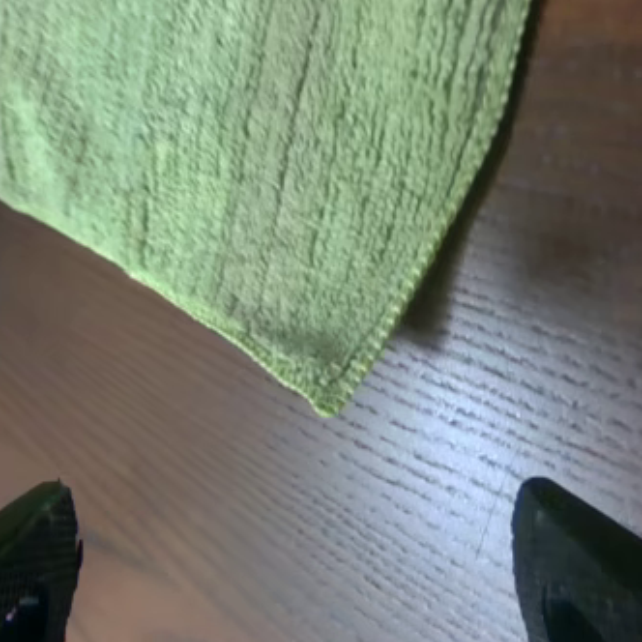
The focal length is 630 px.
Along its own axes, the gripper should go toward the cloth seen at (225,109) by 16 mm left and 49 mm up.
The along-axis distance from the fingertips to the cloth seen at (225,109) works out to 92 mm.
